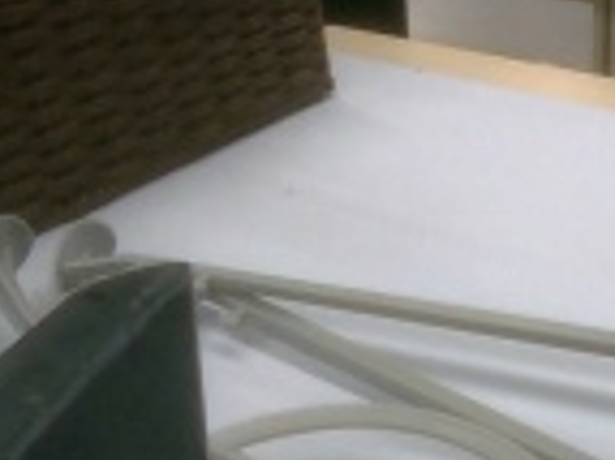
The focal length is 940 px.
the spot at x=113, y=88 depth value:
47.3 centimeters
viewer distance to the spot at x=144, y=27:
47.7 centimeters
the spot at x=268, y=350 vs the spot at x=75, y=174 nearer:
the spot at x=268, y=350
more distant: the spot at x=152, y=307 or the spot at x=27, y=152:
the spot at x=27, y=152
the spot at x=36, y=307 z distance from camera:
40.2 centimeters
